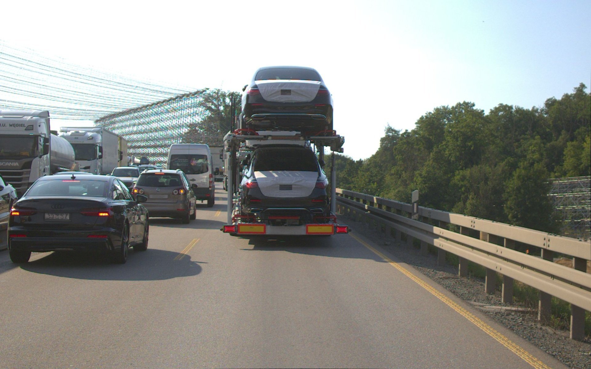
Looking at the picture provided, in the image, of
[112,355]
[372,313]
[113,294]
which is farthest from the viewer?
[113,294]

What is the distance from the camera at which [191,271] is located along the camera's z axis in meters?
16.1

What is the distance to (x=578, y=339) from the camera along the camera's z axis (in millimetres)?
10363

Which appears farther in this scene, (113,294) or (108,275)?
(108,275)

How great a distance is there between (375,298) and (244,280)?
2.54 metres

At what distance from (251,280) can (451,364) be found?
21.9 feet

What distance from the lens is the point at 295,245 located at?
21520mm

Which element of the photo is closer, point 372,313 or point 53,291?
point 372,313

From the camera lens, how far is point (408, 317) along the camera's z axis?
37.4 ft

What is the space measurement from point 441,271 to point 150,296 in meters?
5.84

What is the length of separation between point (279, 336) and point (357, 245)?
40.0 feet

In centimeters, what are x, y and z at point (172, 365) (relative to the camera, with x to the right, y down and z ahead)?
(-95, 144, 824)

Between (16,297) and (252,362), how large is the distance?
5.24 m

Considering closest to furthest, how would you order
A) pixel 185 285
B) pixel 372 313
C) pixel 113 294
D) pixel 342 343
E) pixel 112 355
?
pixel 112 355 → pixel 342 343 → pixel 372 313 → pixel 113 294 → pixel 185 285

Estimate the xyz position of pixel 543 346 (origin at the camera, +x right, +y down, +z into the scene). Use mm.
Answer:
(2280, 1501, 9612)

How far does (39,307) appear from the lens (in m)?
11.7

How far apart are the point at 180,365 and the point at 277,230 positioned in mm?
12724

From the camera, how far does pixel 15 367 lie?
26.8 feet

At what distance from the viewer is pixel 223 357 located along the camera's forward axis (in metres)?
8.69

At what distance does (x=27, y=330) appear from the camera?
1000cm

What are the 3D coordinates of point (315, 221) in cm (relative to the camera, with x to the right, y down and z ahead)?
(47, 85, 2195)

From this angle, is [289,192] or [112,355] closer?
[112,355]

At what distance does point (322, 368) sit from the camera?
325 inches
